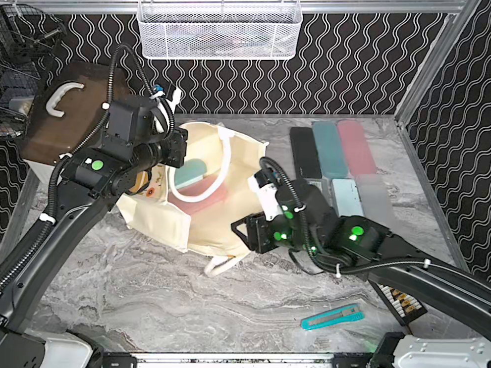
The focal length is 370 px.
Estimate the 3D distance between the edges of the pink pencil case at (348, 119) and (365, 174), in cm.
20.4
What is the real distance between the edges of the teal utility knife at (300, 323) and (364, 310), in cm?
14.7
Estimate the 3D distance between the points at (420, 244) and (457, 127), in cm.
32.8
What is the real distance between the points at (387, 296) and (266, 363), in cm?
31.7
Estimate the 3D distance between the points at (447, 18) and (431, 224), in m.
0.553
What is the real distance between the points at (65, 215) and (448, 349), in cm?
59.6
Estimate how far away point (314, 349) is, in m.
0.796
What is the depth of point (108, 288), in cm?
87.6
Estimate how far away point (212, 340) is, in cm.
80.7
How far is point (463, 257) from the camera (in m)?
0.973
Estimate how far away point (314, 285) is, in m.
0.882
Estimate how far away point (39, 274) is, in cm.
43.4
